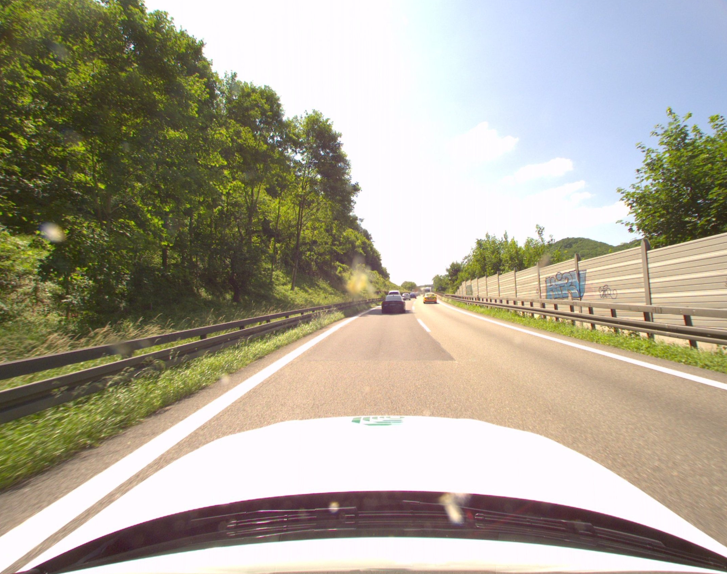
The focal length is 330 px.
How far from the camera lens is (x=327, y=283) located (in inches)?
1764

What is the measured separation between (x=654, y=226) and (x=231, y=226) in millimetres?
24319

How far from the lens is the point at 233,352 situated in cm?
742

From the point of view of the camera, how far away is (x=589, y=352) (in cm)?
824

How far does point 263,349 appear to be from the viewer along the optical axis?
27.9 feet

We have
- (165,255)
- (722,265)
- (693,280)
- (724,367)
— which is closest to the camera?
(724,367)

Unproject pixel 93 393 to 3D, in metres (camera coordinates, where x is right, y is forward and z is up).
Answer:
(-3.10, 3.85, -1.22)

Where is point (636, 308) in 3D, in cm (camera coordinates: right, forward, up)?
(792, 920, -62)

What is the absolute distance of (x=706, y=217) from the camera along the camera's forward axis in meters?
9.96

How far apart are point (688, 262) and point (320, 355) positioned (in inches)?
427

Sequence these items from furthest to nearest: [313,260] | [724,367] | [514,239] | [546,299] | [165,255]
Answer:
[313,260] → [514,239] → [165,255] → [546,299] → [724,367]

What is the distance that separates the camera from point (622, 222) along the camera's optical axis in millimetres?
12583

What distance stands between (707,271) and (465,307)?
883 inches

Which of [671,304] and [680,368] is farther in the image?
[671,304]

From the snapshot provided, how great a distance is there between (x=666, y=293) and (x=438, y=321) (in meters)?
9.46

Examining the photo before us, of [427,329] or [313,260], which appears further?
[313,260]

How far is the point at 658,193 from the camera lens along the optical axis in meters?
11.6

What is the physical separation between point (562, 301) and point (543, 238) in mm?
12134

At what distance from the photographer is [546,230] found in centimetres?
2428

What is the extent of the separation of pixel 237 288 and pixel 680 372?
24.7 metres

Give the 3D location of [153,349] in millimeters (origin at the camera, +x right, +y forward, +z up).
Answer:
(-3904, 6207, -1145)

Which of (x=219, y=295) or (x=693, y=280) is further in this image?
(x=219, y=295)

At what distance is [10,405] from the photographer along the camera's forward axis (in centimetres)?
322
